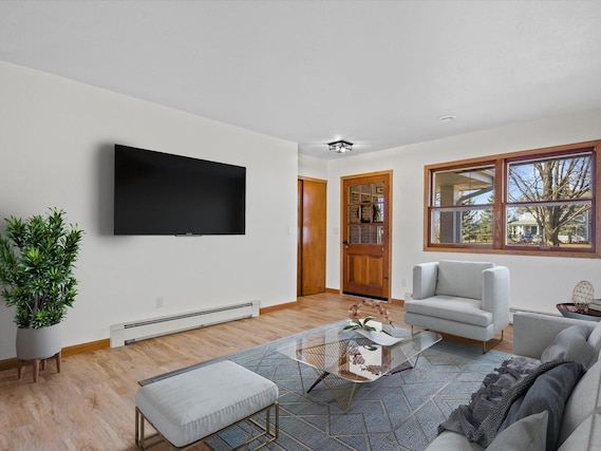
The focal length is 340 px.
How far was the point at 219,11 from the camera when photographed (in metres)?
2.10

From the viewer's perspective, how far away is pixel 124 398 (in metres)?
2.39

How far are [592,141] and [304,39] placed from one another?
340 cm

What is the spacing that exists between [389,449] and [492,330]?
74.1 inches

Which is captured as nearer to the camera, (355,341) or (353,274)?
(355,341)

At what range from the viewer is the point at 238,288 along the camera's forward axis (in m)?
4.49

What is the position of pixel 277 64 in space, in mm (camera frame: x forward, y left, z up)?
(2761, 186, 1305)

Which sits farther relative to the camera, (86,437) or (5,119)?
(5,119)

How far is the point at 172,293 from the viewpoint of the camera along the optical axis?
3.85 meters

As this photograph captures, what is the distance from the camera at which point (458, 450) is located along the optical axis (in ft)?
3.83

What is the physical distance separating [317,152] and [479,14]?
12.5 ft

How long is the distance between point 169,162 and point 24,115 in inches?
47.9

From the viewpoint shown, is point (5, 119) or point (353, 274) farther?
point (353, 274)

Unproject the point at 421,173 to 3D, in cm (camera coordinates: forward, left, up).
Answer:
(505, -184, 78)

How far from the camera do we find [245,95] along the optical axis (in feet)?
11.2

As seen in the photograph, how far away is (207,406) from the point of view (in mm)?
1557

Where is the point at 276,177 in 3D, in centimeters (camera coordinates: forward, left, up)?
(497, 35, 70)

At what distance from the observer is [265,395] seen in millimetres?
1744

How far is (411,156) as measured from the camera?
16.9 ft

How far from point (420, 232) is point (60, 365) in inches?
177

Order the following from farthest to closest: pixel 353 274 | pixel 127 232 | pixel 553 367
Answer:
pixel 353 274 > pixel 127 232 > pixel 553 367

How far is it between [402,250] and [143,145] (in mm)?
3834

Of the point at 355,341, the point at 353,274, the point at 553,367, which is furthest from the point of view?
the point at 353,274
